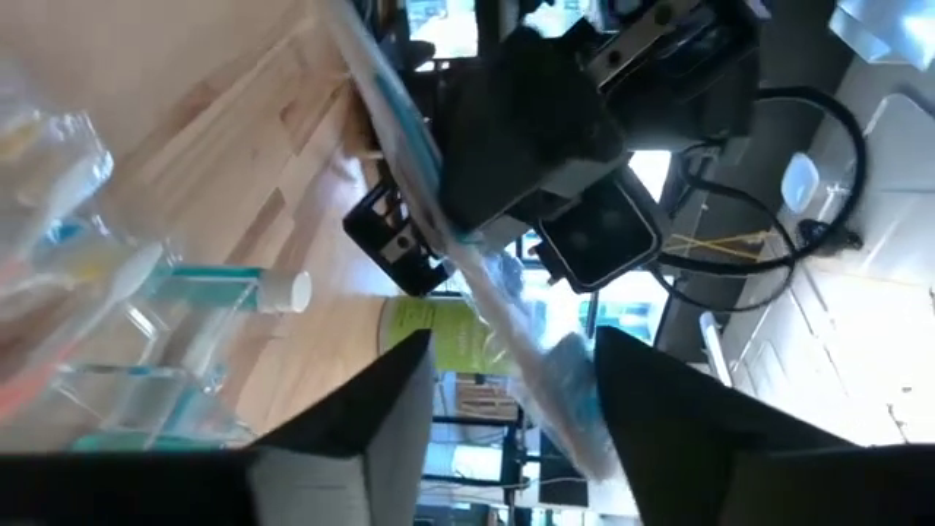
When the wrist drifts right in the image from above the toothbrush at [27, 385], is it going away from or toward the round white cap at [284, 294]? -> toward
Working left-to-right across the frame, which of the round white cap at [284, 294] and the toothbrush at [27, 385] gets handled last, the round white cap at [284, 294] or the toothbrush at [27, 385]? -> the round white cap
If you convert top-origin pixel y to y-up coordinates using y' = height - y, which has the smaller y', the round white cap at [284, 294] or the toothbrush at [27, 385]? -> the toothbrush
